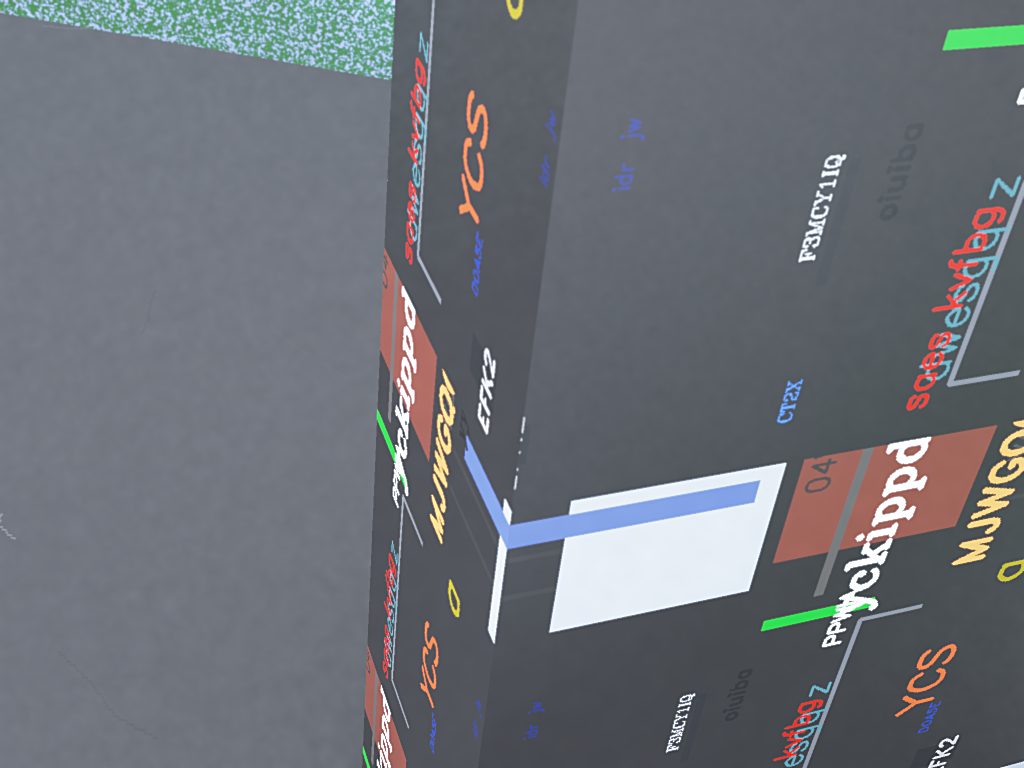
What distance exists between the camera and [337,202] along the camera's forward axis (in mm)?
526

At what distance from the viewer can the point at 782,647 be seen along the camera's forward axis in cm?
21.6

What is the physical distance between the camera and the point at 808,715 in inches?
9.13

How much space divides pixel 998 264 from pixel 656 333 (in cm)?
4.8

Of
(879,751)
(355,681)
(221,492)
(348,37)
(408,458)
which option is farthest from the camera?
(348,37)

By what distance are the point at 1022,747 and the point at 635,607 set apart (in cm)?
11.5

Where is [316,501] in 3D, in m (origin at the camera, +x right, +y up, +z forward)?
(-0.057, -0.034, 0.399)

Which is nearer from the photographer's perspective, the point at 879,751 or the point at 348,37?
the point at 879,751

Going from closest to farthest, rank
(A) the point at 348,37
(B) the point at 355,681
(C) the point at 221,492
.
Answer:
(B) the point at 355,681, (C) the point at 221,492, (A) the point at 348,37

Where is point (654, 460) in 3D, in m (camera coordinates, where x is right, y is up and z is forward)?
(0.018, -0.010, 0.178)

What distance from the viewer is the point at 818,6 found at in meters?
0.142

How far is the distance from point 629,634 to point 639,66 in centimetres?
9.2

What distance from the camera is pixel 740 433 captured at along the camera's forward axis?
180mm

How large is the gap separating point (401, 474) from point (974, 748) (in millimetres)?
123

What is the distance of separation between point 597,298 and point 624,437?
2.4 cm

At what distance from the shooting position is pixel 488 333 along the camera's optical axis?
173 mm

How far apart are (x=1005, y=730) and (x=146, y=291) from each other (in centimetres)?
31.8

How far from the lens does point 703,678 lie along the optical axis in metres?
0.214

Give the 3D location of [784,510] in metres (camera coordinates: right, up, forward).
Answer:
(0.038, -0.018, 0.194)

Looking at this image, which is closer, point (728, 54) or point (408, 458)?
point (728, 54)

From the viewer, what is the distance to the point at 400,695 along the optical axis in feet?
0.837

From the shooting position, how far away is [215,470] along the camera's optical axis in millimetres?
405
